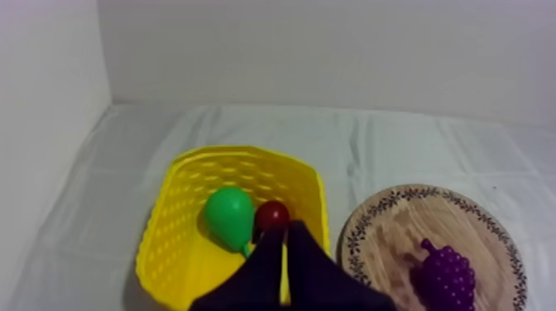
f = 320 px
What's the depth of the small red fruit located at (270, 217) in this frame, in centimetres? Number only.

42.7

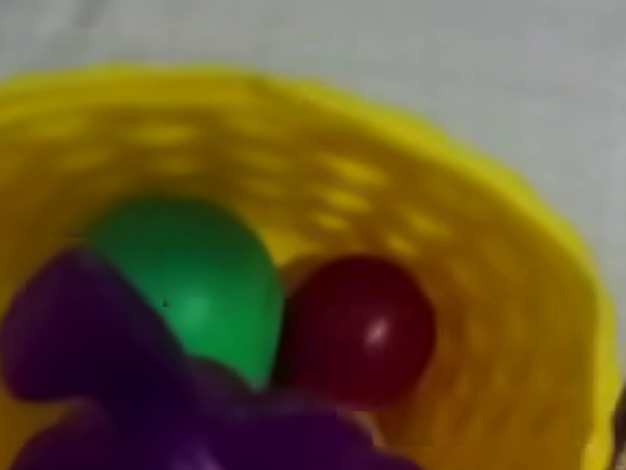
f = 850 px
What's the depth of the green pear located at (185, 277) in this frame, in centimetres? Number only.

22.6

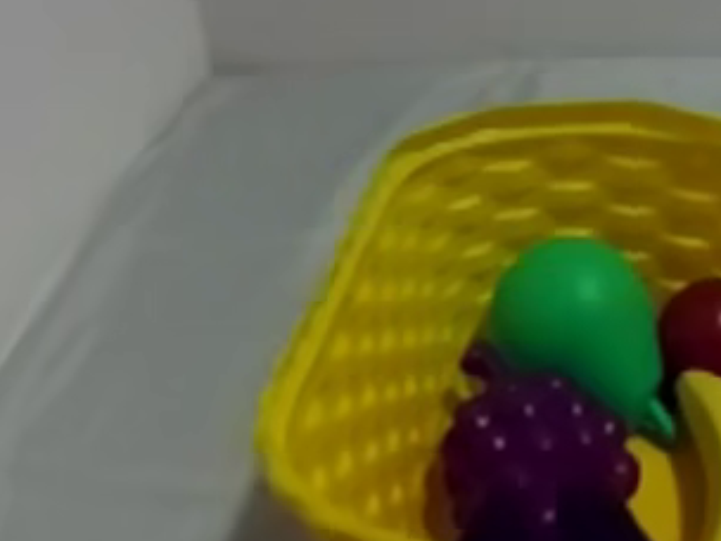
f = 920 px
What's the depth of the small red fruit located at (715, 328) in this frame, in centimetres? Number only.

35.5

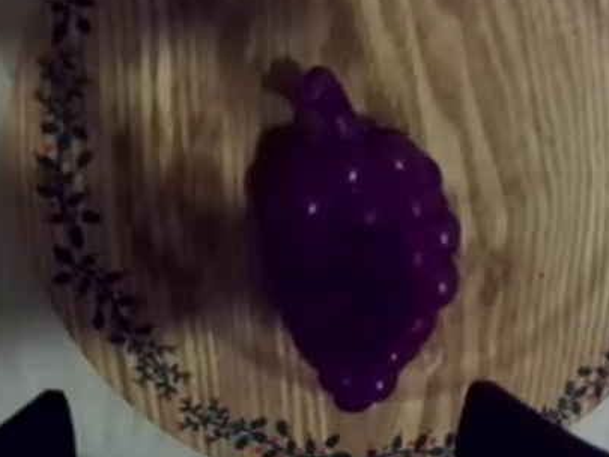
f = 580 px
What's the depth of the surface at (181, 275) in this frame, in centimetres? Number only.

26.4

